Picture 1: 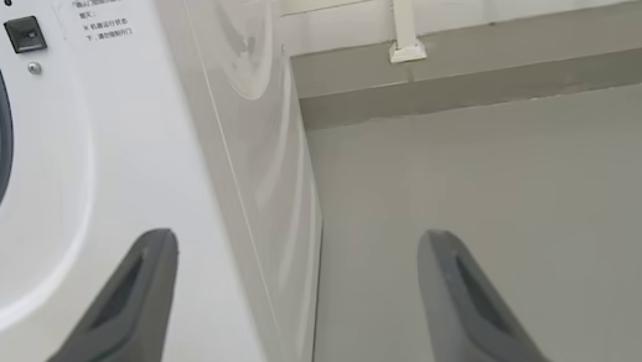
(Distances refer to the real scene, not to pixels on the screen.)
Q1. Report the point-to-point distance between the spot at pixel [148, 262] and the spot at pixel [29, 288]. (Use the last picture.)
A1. The spot at pixel [29, 288] lies at a distance from the spot at pixel [148, 262] of about 0.445 metres.

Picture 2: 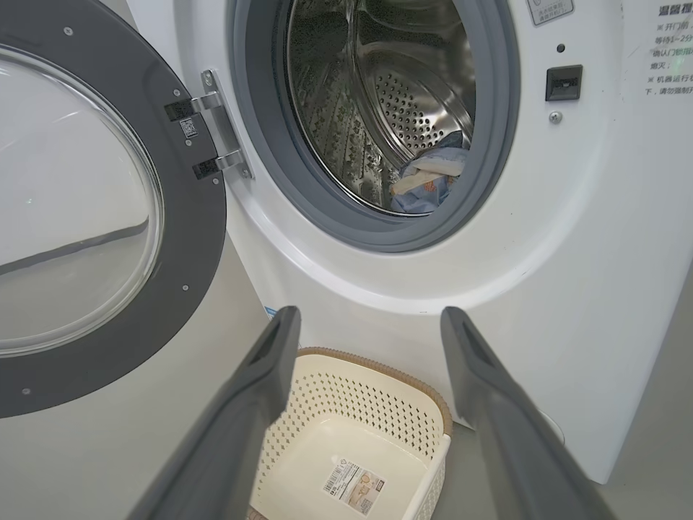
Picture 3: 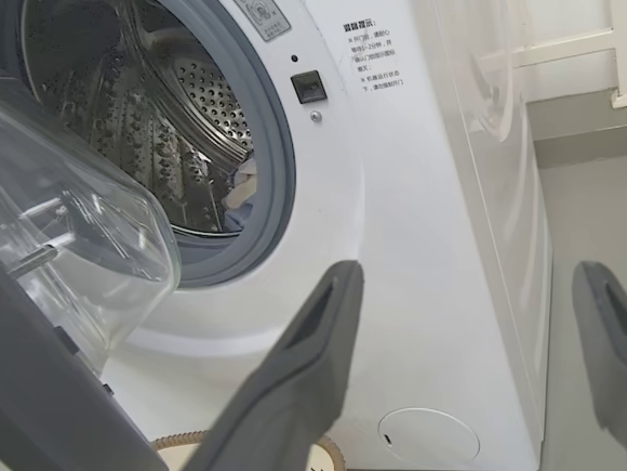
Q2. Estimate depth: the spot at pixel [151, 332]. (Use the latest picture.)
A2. The spot at pixel [151, 332] sits 0.606 metres from the camera.

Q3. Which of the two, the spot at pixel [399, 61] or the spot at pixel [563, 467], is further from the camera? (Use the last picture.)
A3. Of the spot at pixel [399, 61] and the spot at pixel [563, 467], the one with the larger depth is the spot at pixel [563, 467].

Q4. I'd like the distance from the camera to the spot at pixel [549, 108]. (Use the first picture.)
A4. From the lens, the spot at pixel [549, 108] is about 1.050 metres away.

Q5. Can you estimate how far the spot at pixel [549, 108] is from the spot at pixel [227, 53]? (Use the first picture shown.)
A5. Between the spot at pixel [227, 53] and the spot at pixel [549, 108], the distance is 0.748 metres.

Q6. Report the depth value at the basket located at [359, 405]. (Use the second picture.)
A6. The basket located at [359, 405] is at a depth of 0.537 metres.

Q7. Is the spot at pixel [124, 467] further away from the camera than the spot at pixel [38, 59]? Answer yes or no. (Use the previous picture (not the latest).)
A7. yes

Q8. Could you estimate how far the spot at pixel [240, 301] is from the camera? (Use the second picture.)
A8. The z-distance from the camera to the spot at pixel [240, 301] is 0.908 metres.

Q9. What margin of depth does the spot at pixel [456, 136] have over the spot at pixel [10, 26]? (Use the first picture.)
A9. Along the optical axis, the spot at pixel [456, 136] is offset behind the spot at pixel [10, 26] by 0.676 metres.

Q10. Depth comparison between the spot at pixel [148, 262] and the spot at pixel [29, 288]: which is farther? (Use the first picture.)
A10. Of the spot at pixel [148, 262] and the spot at pixel [29, 288], the one farther from the camera is the spot at pixel [29, 288].

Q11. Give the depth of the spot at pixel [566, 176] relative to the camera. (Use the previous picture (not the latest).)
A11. Measured from the camera, the spot at pixel [566, 176] is 0.255 metres away.

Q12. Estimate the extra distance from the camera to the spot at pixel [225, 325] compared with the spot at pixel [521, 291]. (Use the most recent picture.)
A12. Behind the spot at pixel [521, 291], at a greater camera distance, sits the spot at pixel [225, 325], by 0.076 metres.

